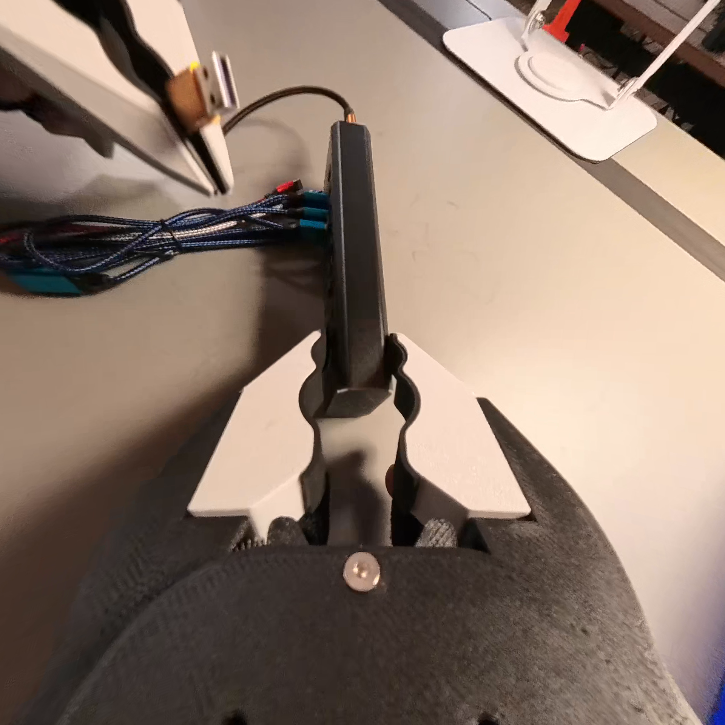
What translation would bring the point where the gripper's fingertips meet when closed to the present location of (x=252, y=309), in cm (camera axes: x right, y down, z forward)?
(-6.4, -1.8, 2.8)

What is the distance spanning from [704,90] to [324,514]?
5.650 ft

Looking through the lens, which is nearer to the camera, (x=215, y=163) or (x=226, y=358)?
(x=215, y=163)

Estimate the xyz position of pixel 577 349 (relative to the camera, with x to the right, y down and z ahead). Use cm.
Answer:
(14.9, -0.9, 21.1)

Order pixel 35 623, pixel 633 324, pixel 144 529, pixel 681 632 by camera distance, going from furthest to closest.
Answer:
pixel 633 324
pixel 681 632
pixel 35 623
pixel 144 529

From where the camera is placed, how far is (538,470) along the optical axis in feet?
0.241

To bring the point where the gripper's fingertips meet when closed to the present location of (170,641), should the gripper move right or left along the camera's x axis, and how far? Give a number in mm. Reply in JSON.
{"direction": "left", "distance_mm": 26}

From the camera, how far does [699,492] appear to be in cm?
18.5

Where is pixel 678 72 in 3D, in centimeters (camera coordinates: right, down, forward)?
(106.6, -97.8, 102.7)

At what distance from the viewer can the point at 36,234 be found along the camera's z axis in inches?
5.99

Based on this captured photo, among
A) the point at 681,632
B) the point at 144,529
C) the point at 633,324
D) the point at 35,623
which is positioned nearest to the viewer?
the point at 144,529

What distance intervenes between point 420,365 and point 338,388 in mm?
34

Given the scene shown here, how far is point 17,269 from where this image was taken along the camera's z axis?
0.147m

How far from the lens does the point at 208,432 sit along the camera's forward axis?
3.19 inches

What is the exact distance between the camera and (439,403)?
0.094m

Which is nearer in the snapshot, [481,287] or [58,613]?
[58,613]

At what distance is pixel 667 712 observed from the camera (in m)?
0.041

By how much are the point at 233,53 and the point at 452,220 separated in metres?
0.248

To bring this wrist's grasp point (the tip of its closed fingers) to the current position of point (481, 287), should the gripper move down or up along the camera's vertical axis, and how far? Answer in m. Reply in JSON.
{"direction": "up", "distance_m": 0.041}

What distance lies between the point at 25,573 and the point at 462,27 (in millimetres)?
580

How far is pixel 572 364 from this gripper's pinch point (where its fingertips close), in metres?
0.153

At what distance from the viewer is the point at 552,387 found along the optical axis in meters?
0.196

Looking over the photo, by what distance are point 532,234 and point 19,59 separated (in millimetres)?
287

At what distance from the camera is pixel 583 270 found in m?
0.242

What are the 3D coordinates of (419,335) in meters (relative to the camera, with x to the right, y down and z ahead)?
(0.037, -0.017, 0.194)

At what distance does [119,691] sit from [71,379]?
163 millimetres
